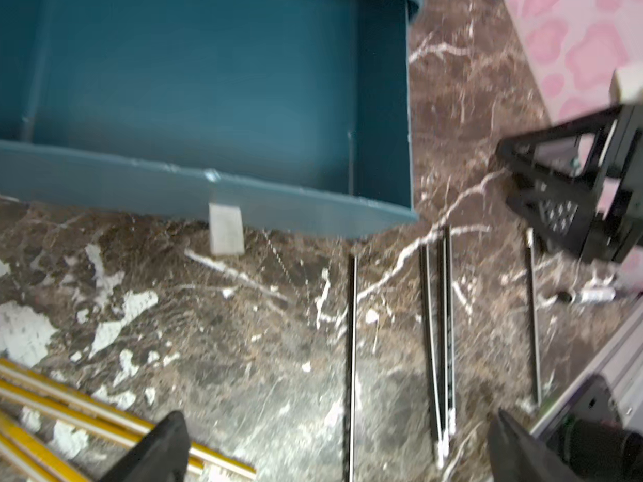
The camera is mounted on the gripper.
Q1. Which is closer: the point at (11, 407), the point at (328, 392)?
A1. The point at (11, 407)

Q2. Which is farther from the spot the photo was taken from, the point at (75, 356) or the point at (314, 268)?
A2. The point at (314, 268)

Q3. Of the point at (119, 452) and the point at (488, 132), which one is farther from the camera?
A3. The point at (488, 132)

Q4. Checking: how far is the point at (400, 391) from my camera right now?
A4. 31 cm

Q5. What is the Euclidean distance between the point at (488, 132) and the point at (328, 392)?
A5. 35 cm

